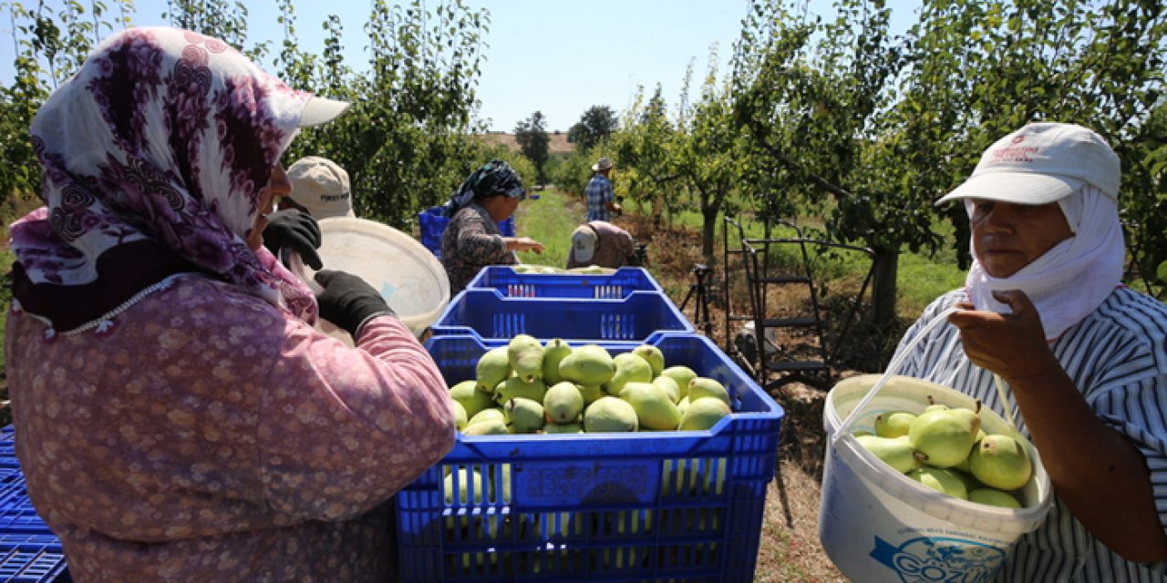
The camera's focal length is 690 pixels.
Give me the depth of the point at x=319, y=407. (in centimeters) No need to be exact.
=> ~63 cm
Depth comparison between the green pear at x=945, y=435 and the white plastic bucket at x=387, y=267: which is farther?
=> the white plastic bucket
The white baseball cap at x=1041, y=167 is how far from the camera in centimeters? No need to be exact.
=> ~88 cm
How far away from the viewer does the point at x=219, y=100 sit in centimeters? No need to be exact.
=> ~66 cm
I'd like to know which is nearer the camera: the point at x=679, y=354 or the point at x=995, y=239.
=> the point at x=995, y=239
